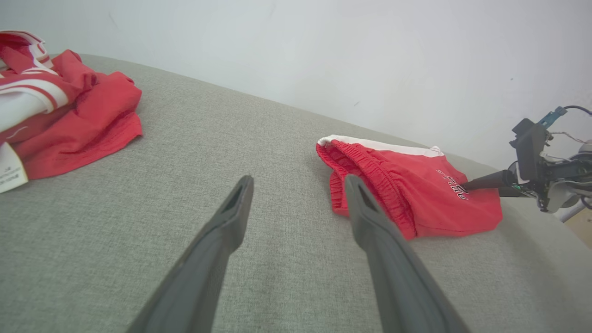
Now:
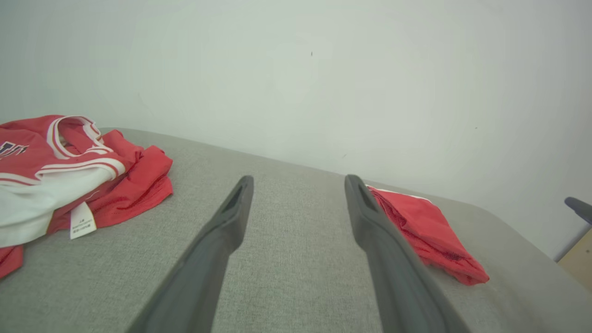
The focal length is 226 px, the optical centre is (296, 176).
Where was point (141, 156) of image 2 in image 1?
[96, 83]
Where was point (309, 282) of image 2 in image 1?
[322, 257]
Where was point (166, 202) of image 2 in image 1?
[132, 147]
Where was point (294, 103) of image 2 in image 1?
[303, 32]
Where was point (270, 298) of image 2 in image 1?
[272, 279]
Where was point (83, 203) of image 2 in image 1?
[5, 145]
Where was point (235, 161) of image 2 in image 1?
[227, 99]
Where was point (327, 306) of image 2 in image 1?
[345, 289]
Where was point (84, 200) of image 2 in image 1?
[6, 140]
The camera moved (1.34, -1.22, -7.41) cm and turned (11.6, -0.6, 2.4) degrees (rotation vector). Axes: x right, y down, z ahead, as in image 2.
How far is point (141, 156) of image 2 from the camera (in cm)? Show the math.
In image 1: (96, 83)
Lens distortion: too large to triangulate
Estimated depth ≈ 30.6 cm
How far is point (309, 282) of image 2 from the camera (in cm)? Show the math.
In image 1: (322, 257)
Lens distortion: small
With the camera's turn undone = (322, 257) rotated by (-11.6, 0.6, -2.4) degrees = (332, 312)
Shift in y = 312 - 282 = 30 px
Pixels from centre = 312 - 176 = 136 px
Depth = (focal length × move down - pixels from centre × move ahead) / shift = (226 × (-1.22) - 136 × (-7.41)) / 30 = (-275.72 - (-1007.76)) / 30 = 732.04 / 30 = 24.4 cm
